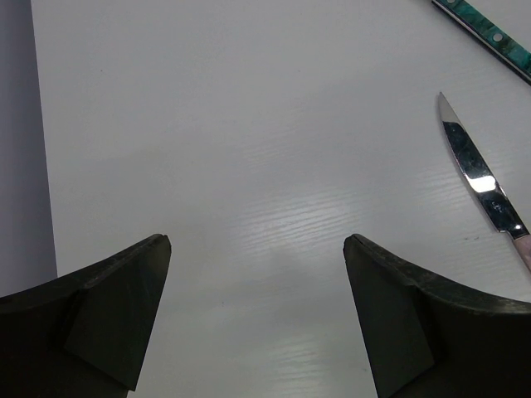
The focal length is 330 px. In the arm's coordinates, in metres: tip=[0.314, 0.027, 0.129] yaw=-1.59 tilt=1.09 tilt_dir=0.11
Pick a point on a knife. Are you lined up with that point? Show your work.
Knife: pixel (491, 196)
Going straight down, the gripper lands at: (296, 249)
Error right in the picture ≈ 0.143 m
Error up in the picture ≈ 0.036 m
Picture right, in the arm's axes = (cos(yaw), sin(yaw)) = (cos(-1.59), sin(-1.59)) = (-0.019, -1.000)
Picture up, in the arm's axes = (-sin(yaw), cos(yaw)) = (1.000, -0.019)
Move = error right × picture right + error up × picture up = 0.143 × (-0.019, -1.000) + 0.036 × (1.000, -0.019) = (0.033, -0.144) m
Goal = tip + move = (0.314, 0.027) + (0.033, -0.144) = (0.347, -0.117) m
Distance to move = √(0.033² + (-0.144)²) = 0.148 m
Lined up (within 0.02 m)? 0.148 ≥ 0.02, so no
